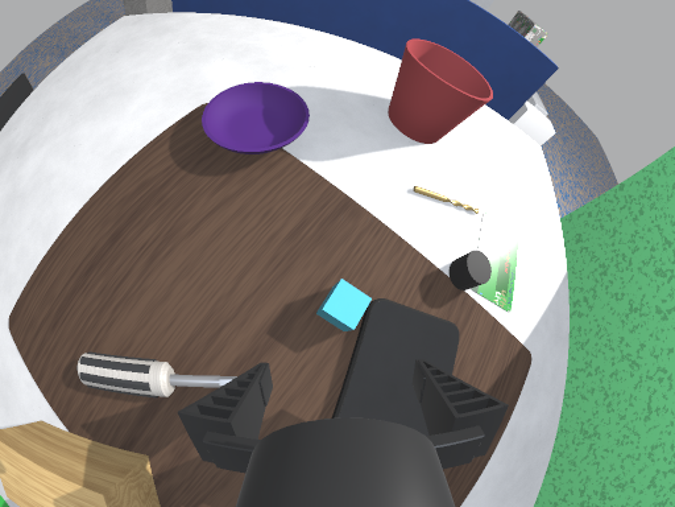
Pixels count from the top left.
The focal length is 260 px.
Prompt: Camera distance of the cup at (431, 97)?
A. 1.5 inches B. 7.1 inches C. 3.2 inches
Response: B

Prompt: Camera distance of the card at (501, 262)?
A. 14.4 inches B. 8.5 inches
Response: B

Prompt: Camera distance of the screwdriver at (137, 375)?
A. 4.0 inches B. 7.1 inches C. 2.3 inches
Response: A

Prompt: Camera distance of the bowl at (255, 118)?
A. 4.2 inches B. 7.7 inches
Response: B

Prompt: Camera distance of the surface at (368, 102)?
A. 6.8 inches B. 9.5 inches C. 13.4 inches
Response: B

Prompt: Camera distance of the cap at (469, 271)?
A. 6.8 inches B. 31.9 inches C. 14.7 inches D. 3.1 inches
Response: A

